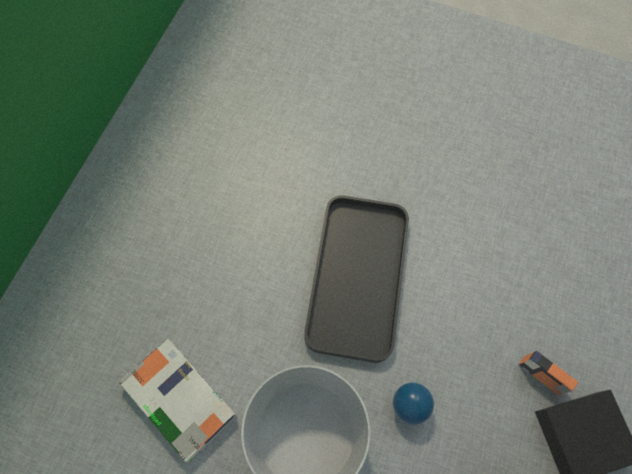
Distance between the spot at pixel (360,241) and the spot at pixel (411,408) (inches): 8 inches
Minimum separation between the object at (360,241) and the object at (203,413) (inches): 4 inches
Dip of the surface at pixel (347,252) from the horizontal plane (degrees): 0°
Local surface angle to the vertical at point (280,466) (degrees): 90°
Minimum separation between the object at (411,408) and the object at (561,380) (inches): 4 inches
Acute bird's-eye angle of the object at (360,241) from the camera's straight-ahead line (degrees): 7°
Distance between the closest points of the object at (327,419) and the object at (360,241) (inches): 1 inch
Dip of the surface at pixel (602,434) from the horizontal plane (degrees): 0°
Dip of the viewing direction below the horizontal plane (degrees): 69°
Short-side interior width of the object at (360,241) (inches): 4 inches
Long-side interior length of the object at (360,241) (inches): 7 inches
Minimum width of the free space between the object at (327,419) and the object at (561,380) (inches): 7 inches
